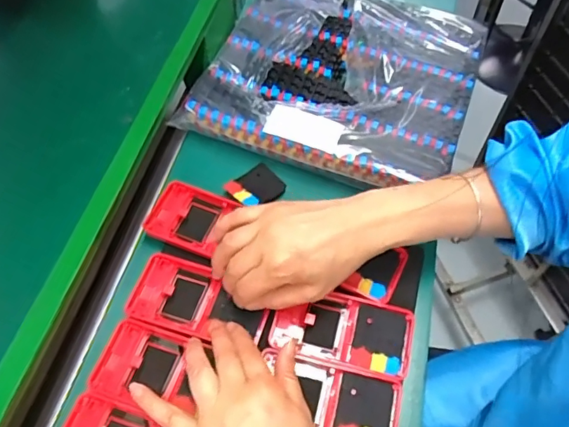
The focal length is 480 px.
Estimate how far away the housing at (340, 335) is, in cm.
43.2
